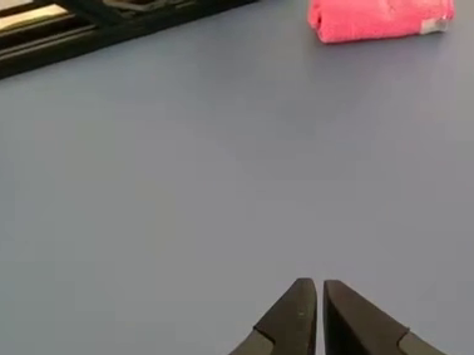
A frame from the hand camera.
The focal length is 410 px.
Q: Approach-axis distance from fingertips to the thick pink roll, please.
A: 41.2 cm
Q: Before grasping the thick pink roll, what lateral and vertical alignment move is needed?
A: 11.6 cm to the right, then 10.9 cm up
